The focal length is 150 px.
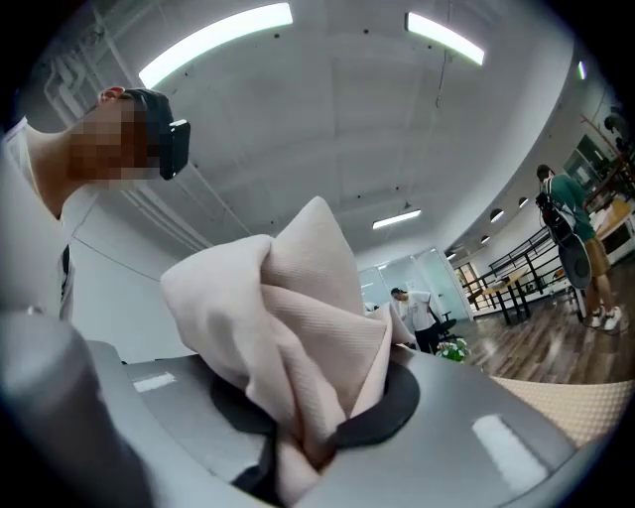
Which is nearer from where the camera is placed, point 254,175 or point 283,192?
point 254,175

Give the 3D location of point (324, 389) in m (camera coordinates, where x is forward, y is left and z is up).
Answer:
(0.077, -0.005, -0.085)

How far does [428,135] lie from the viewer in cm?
208.9

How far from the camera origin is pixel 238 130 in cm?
159.9

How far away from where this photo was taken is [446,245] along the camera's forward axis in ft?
11.167

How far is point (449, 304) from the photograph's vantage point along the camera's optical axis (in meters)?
2.996

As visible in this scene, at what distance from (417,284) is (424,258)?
0.797 m

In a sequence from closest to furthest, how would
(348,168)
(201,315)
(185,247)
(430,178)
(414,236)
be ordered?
(201,315) → (185,247) → (348,168) → (430,178) → (414,236)

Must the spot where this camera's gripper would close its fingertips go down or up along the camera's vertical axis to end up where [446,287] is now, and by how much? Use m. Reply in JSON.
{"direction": "down", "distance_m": 0.754}

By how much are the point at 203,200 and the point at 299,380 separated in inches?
128.87

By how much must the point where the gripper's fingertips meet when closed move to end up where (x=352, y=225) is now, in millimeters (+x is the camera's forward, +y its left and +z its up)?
(3918, -971, 905)

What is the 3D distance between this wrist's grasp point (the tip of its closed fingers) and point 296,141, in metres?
2.665

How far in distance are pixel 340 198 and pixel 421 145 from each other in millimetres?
2124

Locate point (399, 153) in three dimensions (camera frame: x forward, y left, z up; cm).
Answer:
(245.2, -164.7, 208.9)

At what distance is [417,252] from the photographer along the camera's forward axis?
368.5cm

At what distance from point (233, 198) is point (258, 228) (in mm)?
997

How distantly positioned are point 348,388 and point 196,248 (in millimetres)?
2675

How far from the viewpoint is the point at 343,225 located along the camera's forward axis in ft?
12.877

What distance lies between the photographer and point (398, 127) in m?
1.976

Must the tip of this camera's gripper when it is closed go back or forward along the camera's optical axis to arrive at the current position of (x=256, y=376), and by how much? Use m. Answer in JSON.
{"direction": "back", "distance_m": 0.041}

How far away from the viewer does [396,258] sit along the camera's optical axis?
374.8cm

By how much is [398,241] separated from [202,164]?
4.742 metres

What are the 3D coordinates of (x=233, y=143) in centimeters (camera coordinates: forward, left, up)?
(173.0, 124.4, 167.7)

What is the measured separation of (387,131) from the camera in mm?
2044

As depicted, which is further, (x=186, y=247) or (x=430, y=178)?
(x=430, y=178)

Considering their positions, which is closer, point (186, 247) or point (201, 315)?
point (201, 315)

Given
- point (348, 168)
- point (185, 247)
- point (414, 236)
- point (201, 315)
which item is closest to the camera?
point (201, 315)
